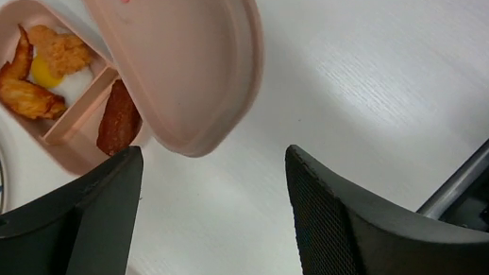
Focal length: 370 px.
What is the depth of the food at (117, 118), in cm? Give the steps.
True span ≈ 3.6 cm
Edge pixels: (104, 114), (139, 126)
Span in pixels = √((139 - 104)² + (126 - 114)²) = 37 px
Depth = focal length × true span / span in pixels = 370 × 3.6 / 37 = 36.0 cm
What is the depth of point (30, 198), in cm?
37.5
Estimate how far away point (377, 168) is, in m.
0.327
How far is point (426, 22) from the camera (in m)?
0.330
